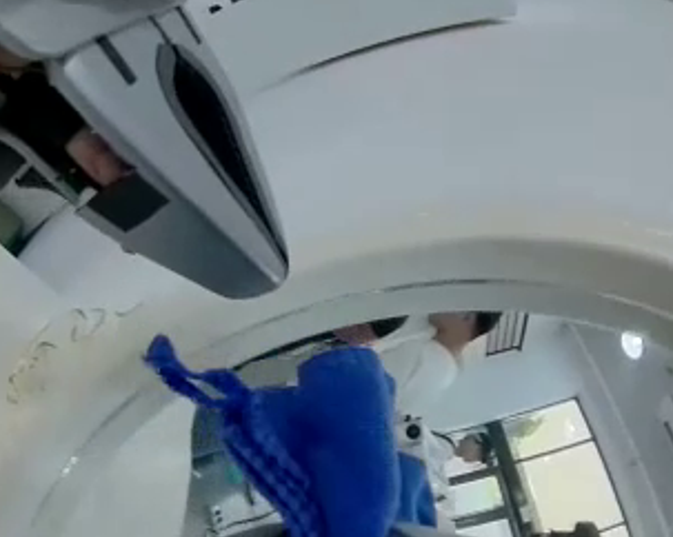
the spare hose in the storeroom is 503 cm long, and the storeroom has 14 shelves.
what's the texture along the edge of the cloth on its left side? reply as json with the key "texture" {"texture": "bumpy"}
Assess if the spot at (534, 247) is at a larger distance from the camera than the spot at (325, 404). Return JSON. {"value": true}
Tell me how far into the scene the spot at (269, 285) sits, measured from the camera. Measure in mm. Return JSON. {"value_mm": 123}
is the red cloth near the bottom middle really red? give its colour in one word blue
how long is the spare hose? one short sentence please the spare hose is 503 cm long.
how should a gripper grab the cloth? pinch a fold and lift gently
